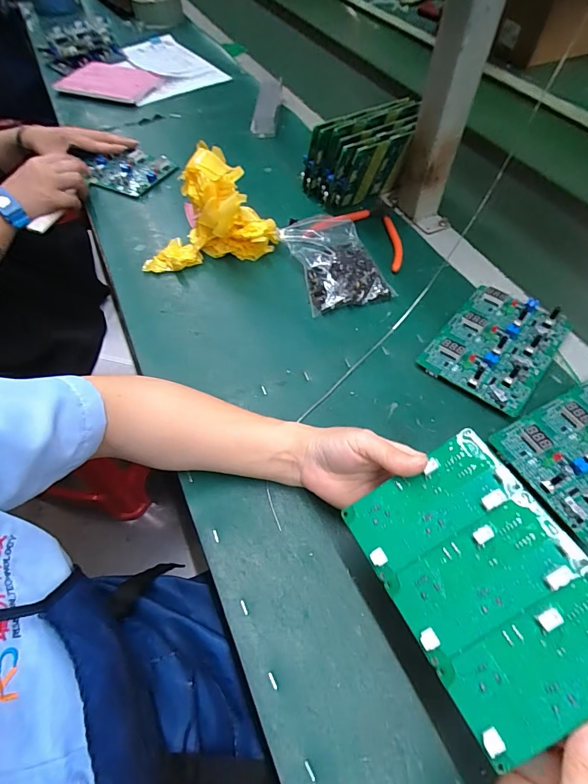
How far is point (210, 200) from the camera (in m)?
0.443
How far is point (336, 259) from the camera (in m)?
0.475
